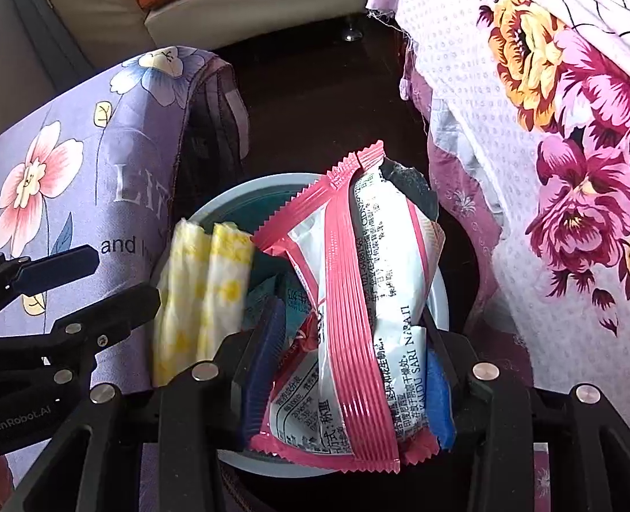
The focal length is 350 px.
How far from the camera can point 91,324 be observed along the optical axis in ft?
0.380

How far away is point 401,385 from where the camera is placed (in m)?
0.092

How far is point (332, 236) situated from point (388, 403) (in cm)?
5.4

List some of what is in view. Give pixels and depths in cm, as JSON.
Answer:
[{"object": "pink-and-white snack wrapper", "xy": [357, 307], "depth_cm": 9.9}, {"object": "bin", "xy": [214, 207], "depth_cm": 28.9}]

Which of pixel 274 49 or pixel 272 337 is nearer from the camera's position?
pixel 272 337

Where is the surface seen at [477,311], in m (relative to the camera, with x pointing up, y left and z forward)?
(-0.074, -0.201, 0.407)

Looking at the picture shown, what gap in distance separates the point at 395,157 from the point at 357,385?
2.561 feet

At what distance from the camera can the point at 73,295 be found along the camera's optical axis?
0.224m

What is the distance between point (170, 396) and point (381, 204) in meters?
0.082

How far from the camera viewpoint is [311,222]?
0.130 metres

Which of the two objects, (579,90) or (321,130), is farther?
(321,130)

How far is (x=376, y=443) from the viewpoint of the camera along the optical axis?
9.0 centimetres

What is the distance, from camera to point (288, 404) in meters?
0.104

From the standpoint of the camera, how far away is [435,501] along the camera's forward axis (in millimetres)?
439

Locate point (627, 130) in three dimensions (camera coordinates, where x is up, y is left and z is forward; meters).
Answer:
(0.070, -0.187, 0.139)

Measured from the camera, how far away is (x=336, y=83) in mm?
926

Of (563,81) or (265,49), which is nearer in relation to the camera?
(563,81)

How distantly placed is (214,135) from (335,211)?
17.15 inches
